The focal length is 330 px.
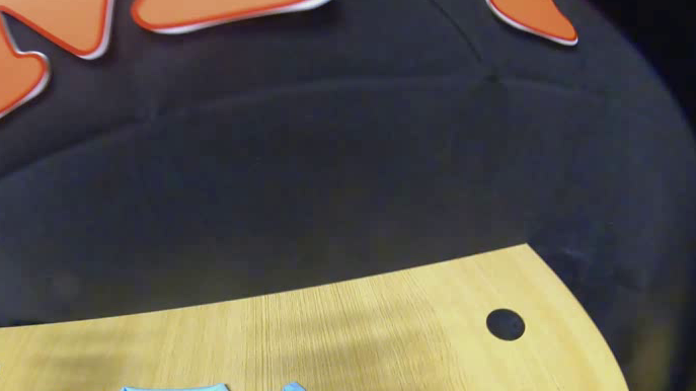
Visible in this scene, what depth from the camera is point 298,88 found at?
25.5 centimetres

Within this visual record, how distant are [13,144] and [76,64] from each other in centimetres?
12.3

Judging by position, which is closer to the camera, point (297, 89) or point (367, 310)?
point (297, 89)

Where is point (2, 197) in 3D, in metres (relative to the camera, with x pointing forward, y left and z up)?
(0.214, 0.373, 0.031)

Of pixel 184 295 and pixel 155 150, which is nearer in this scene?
pixel 155 150

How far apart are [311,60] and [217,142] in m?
0.115

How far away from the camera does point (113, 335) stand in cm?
34.2

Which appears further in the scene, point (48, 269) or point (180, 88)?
point (48, 269)

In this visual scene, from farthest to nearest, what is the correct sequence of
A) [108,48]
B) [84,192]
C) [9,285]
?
[9,285], [84,192], [108,48]

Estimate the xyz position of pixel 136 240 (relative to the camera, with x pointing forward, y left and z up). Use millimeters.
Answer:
(305, 234, -50)

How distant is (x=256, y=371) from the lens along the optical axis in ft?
0.973

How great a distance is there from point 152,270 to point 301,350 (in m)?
0.218

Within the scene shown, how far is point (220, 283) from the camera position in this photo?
1.248 ft

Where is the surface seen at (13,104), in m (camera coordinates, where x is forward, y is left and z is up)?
(0.170, 0.275, 0.126)

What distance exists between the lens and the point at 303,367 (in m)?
0.302

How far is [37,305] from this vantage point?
0.322 metres

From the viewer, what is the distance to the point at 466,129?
313mm

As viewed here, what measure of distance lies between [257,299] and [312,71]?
0.334m

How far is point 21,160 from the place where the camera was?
0.204m

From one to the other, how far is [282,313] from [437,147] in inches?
11.48

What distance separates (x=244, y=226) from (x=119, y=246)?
15.6 cm

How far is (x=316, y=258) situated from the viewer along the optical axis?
1.275 ft

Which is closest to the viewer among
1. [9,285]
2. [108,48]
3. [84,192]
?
[108,48]
